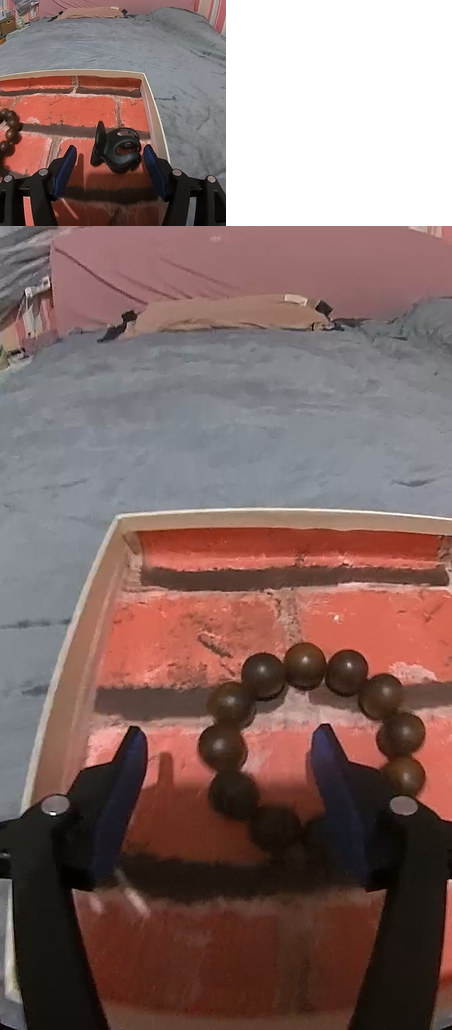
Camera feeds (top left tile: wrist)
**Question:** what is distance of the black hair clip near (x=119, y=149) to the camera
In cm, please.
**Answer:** Approx. 11.6 centimetres.

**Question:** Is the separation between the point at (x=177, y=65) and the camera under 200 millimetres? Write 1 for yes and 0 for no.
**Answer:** 0

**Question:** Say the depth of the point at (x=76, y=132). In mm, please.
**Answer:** Approx. 158 millimetres.

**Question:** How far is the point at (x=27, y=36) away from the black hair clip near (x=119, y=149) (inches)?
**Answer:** Approx. 32.6 inches.

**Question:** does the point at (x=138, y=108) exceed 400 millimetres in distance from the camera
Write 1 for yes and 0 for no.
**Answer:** 0

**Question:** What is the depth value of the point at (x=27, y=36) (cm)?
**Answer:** Approx. 53.5 centimetres.

